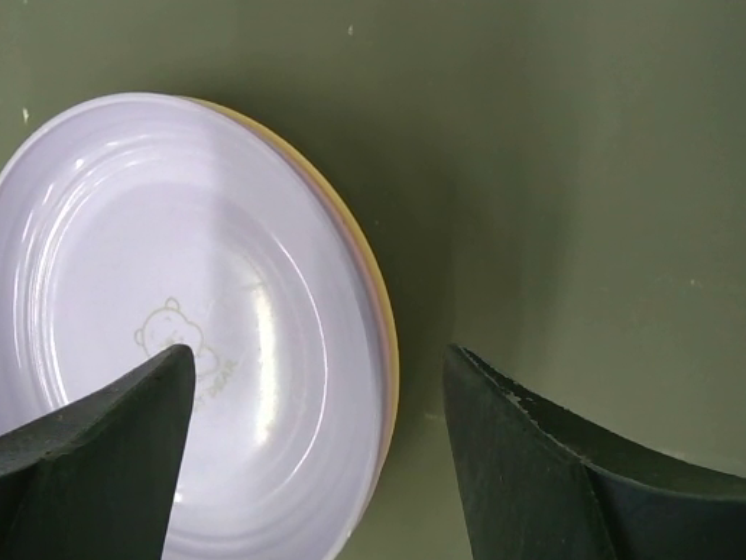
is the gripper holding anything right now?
no, it looks open and empty
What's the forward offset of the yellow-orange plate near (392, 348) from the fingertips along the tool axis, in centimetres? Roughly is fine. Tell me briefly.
Approx. 2 cm.
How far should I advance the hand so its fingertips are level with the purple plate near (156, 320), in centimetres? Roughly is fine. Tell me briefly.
Approx. 6 cm.
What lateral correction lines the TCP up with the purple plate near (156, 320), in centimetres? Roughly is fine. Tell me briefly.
Approximately 7 cm to the left.
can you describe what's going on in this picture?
a small stack of round plates sits on a dull green surface, with a pale lilac one on top and a yellowish rim peeking out below. two dark gripper fingers reach in from the bottom of the view, spread apart. the rest of the surface is mostly empty apart from a few tiny specks.
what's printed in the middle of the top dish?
a cartoon bear outline with some lettering
